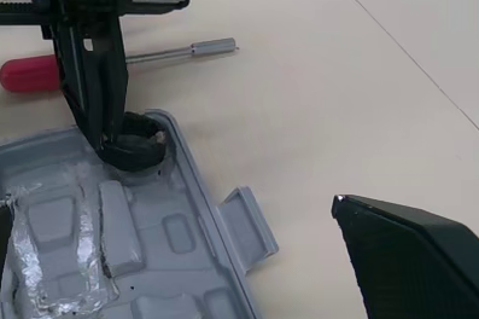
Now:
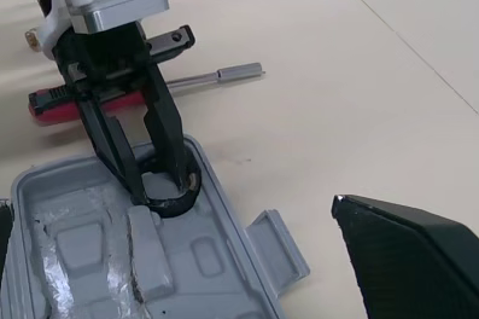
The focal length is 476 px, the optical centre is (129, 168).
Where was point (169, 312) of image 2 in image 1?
[137, 287]
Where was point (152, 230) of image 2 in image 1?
[124, 205]
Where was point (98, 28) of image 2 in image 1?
moved
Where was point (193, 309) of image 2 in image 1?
[161, 285]
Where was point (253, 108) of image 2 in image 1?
[232, 86]
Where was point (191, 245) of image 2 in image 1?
[162, 222]
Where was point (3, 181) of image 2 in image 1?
out of view
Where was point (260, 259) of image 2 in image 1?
[230, 237]
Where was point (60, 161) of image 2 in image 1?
[33, 134]
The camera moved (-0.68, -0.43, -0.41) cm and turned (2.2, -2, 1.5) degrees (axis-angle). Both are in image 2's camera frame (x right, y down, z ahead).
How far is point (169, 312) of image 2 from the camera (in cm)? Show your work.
Match in image 1: (137, 287)
Lens distortion: small
Corrected for the turn = (137, 287) rotated by (-2.2, 2, -1.5) degrees = (157, 306)
Parallax in x = 157 - 169 = -12 px
Pixels from centre = 157 - 129 = 28 px
Depth = (focal length × move right - pixels from centre × move ahead) / parallax = (476 × (-0.68) - 28 × (-0.41)) / (-12) = (-323.68 - (-11.48)) / (-12) = -312.2 / (-12) = 26.0 cm
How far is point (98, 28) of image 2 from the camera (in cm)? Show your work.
Match in image 1: it moved, so can't triangulate
Depth ≈ 23.9 cm
